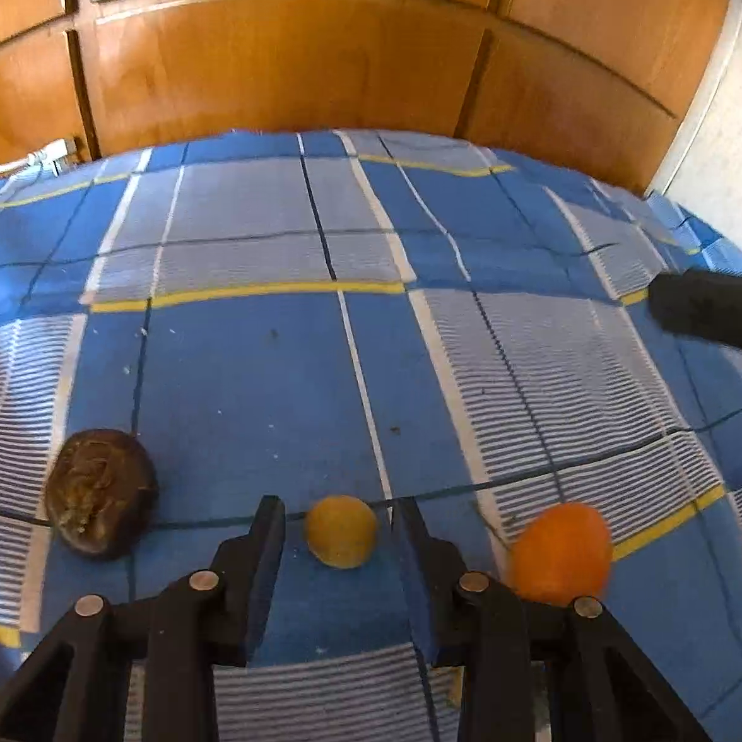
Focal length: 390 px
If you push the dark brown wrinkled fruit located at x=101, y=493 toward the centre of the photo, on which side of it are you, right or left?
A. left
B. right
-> A. left
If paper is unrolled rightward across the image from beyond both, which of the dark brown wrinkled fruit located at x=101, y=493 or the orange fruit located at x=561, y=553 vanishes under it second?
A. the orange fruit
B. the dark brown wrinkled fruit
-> A. the orange fruit
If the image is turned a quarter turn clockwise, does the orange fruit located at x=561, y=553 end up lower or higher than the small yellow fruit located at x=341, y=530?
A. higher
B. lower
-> B. lower
